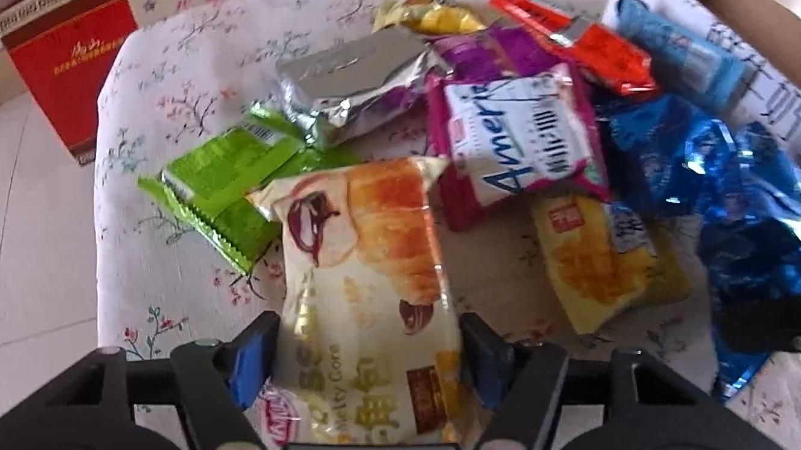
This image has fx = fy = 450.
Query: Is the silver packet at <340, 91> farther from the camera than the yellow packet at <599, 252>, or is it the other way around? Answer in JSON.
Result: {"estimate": "silver packet"}
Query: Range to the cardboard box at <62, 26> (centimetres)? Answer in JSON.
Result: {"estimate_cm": 42.2}
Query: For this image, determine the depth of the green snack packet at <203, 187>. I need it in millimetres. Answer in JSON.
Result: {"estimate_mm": 188}
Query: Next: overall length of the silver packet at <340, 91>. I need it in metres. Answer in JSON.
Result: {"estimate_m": 0.085}
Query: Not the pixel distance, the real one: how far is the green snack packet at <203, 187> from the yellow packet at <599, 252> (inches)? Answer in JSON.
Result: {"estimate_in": 6.8}
